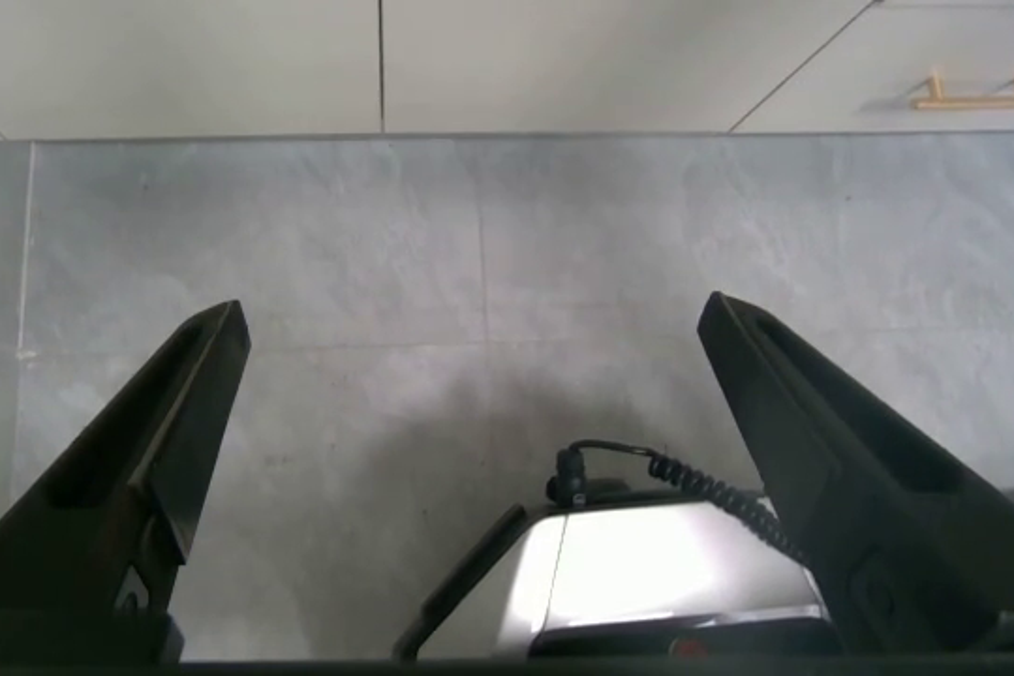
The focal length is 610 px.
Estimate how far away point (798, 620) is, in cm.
47.0
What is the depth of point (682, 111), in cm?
65.7
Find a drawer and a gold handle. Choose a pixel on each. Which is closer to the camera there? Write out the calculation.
Drawer: at (506, 66), depth: about 56.5 cm
Gold handle: at (936, 102), depth: about 64.6 cm
Depths: 56.5 < 64.6
Closer: drawer
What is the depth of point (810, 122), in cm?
69.9
